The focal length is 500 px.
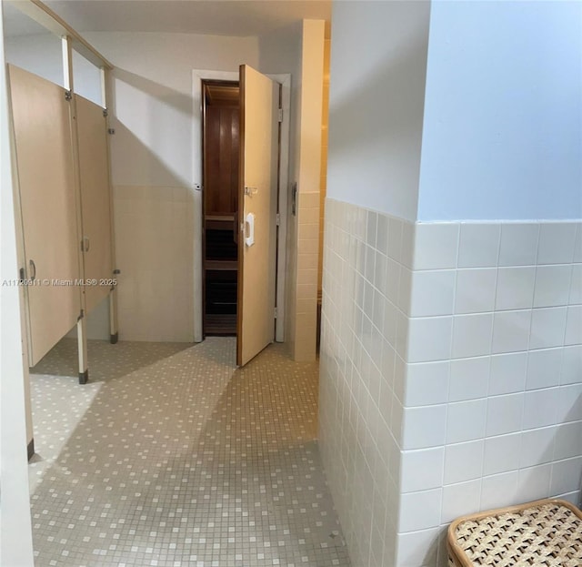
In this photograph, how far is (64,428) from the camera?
2.49m

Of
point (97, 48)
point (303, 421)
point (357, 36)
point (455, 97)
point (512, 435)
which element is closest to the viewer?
point (455, 97)

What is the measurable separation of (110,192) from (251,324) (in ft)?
4.50

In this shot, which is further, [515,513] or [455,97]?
[515,513]

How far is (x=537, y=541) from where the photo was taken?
116 cm

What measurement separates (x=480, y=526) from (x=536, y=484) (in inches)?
9.2

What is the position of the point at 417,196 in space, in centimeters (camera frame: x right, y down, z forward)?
(28, -19, 111)

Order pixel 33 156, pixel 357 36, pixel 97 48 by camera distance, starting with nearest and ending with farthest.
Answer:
pixel 357 36 < pixel 33 156 < pixel 97 48

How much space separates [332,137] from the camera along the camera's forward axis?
79.1 inches

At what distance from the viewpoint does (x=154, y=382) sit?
121 inches

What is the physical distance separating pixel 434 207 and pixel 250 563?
1.31 m

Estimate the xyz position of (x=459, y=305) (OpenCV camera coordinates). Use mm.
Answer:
(386, 50, 1151)

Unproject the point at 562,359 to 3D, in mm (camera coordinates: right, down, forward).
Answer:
(690, 192, 1279)

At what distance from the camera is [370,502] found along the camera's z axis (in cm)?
147

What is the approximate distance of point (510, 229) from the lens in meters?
1.15

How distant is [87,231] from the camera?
300 centimetres

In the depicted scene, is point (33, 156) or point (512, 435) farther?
point (33, 156)

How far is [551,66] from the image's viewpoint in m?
1.12

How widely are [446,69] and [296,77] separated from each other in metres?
2.55

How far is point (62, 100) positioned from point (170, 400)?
5.49ft

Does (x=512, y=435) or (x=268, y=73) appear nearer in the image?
(x=512, y=435)

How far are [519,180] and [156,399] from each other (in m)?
2.29

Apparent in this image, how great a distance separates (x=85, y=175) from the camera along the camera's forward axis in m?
2.95
